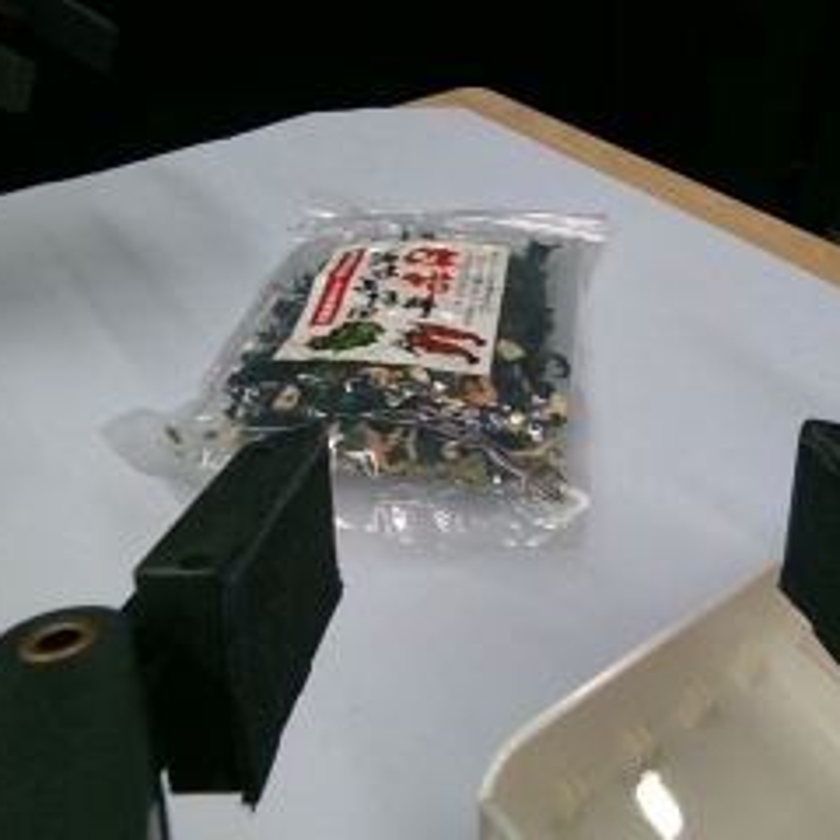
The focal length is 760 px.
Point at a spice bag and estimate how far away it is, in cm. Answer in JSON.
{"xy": [400, 341], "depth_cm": 35.5}
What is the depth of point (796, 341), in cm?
40.0
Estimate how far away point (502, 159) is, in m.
0.57
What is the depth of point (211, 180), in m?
0.55
